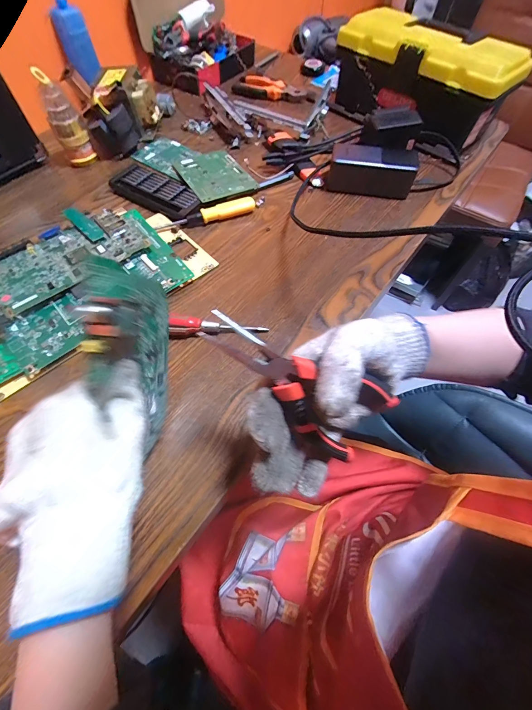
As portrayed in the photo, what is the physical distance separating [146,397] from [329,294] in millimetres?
262

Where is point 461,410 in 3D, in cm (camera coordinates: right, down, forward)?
(33.1, 9.5, 52.9)

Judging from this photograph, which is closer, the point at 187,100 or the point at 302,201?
the point at 302,201

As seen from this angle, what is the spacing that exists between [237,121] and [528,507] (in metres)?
0.66

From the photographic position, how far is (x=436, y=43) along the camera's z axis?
44.6cm

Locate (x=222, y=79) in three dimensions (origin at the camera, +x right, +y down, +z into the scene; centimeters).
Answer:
(-9.2, -58.5, 66.2)

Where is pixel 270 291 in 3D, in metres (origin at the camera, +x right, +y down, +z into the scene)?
(0.006, -0.083, 0.406)

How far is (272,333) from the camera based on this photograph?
0.37 m

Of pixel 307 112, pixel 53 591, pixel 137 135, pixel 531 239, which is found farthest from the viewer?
pixel 531 239

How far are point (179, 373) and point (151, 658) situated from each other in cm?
78.0

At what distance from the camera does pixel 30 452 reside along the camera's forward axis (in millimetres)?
167

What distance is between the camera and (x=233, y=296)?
1.307 feet

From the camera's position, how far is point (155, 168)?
52.2cm

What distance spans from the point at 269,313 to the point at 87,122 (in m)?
0.45

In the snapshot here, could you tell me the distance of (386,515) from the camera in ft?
1.15

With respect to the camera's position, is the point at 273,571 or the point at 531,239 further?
the point at 531,239

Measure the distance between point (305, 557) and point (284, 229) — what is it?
1.445ft

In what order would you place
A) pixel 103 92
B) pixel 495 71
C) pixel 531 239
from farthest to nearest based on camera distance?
pixel 531 239, pixel 103 92, pixel 495 71

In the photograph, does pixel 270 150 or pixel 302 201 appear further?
pixel 270 150

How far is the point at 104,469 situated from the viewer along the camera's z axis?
17.5 cm

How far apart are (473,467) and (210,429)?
0.48 m

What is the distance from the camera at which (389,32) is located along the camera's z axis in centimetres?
47.8

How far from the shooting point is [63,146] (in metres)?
0.50
